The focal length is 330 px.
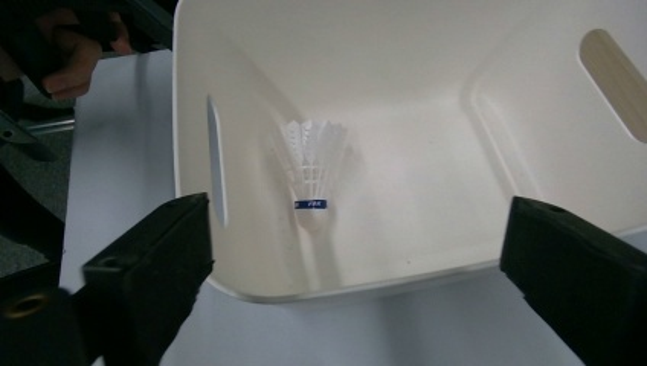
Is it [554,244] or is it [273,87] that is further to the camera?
[273,87]

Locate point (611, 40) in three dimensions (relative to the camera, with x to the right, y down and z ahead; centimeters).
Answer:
(18.5, -9.1, 21.1)

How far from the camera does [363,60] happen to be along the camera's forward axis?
0.883ft

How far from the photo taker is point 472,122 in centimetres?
30.6

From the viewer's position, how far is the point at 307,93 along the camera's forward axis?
0.289 metres

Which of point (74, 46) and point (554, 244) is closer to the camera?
point (554, 244)

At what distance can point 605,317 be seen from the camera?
6.5 cm

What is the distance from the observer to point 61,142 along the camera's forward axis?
3.604 feet

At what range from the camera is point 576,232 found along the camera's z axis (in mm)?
71

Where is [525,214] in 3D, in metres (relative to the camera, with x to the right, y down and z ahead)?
(0.052, 0.008, 0.084)

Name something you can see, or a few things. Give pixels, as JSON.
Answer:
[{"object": "shuttlecock", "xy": [310, 173]}]

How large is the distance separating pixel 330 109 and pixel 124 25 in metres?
0.169

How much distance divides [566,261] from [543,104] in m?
0.239

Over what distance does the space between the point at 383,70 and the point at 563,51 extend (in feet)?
0.427

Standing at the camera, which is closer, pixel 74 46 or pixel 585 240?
pixel 585 240

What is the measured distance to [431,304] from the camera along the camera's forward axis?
24.9cm

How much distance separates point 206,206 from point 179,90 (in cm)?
8.9

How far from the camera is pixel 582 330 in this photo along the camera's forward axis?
7.0 centimetres
